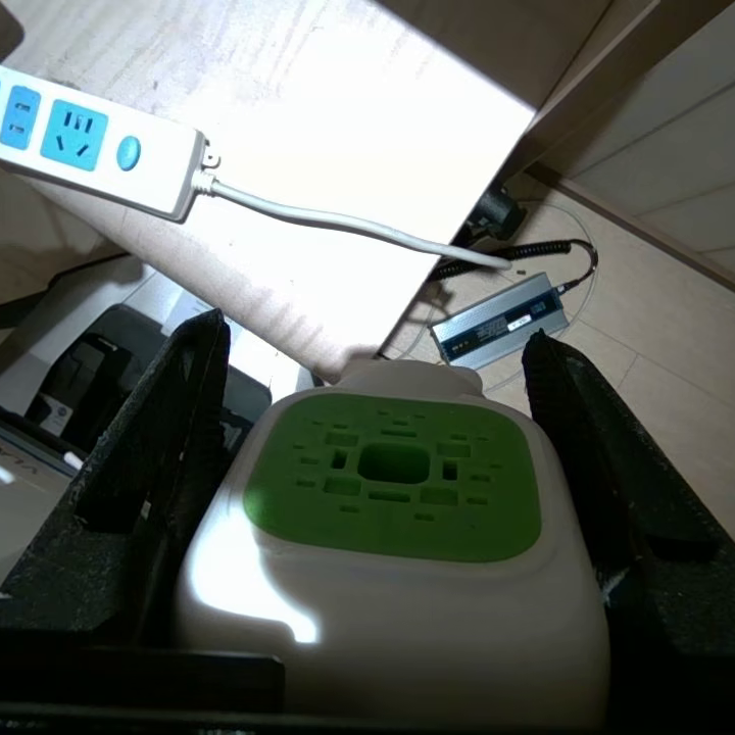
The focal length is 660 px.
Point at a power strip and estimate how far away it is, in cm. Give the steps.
Position in the image: (79, 141)
Edges: (44, 177), (73, 89)
Size in the image = sqrt((73 - 44)^2 + (177 - 89)^2) = 93 px
True size ≈ 5.2 cm
Depth = focal length * true size / size in the image = 660 * 5.2 / 93 = 36.9 cm
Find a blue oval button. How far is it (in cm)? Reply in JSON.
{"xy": [129, 149], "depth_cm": 37.7}
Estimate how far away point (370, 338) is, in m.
0.41
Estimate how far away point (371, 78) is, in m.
0.39
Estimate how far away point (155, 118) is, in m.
0.38
